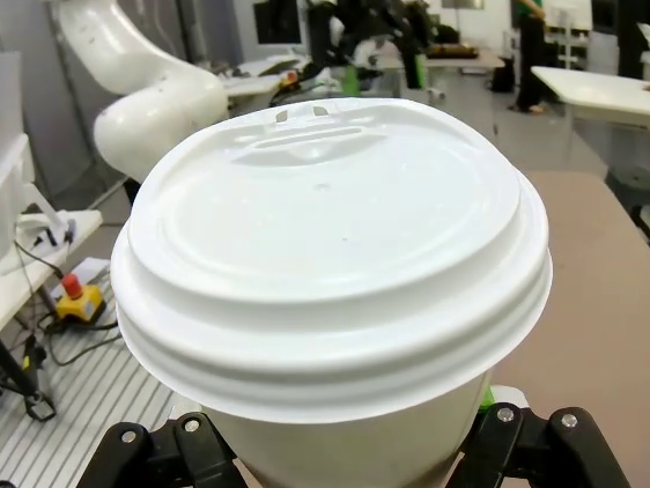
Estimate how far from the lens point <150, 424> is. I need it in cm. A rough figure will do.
55 cm
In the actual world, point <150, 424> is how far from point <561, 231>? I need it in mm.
686 mm
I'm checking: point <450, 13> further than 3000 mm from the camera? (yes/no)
Yes
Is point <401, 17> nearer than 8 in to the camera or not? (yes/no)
No
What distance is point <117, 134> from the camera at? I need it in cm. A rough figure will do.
55 cm
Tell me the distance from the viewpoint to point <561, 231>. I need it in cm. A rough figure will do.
58 cm
